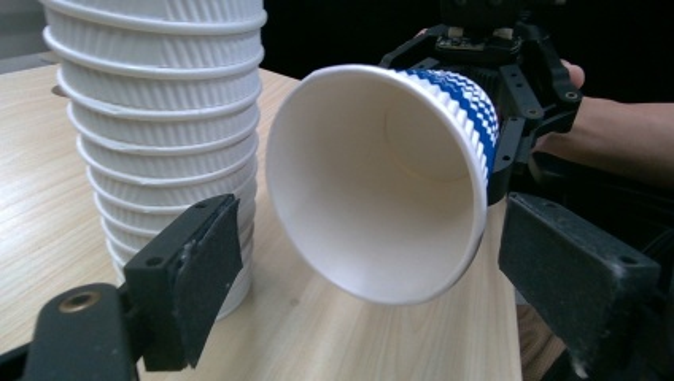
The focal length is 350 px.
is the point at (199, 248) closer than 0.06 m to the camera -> No.
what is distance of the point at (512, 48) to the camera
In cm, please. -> It's roughly 19.1 cm from the lens.
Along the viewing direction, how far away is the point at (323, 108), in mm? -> About 127 mm from the camera.
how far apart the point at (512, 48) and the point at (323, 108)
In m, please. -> Somewhere around 0.132 m.
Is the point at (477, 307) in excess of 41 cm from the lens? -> No.
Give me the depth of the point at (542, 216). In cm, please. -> About 7.6 cm from the camera.
